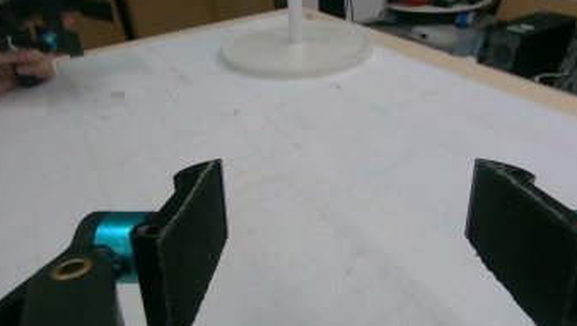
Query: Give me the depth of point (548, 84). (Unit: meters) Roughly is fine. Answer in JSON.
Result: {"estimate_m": 1.48}
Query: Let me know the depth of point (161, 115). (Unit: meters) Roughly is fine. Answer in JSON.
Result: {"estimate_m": 0.38}
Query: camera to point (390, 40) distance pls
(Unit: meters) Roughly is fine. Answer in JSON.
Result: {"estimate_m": 0.54}
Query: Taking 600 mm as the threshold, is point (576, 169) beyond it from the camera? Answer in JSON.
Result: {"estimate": false}
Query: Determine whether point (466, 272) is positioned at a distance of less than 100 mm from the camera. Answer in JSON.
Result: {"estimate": false}
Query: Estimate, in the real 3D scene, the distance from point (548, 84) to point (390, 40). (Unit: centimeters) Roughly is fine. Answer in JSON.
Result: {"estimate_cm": 134}
